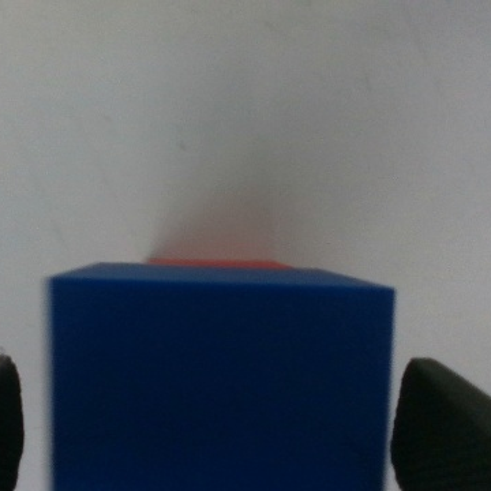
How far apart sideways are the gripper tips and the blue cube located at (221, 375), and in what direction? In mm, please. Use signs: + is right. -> 4
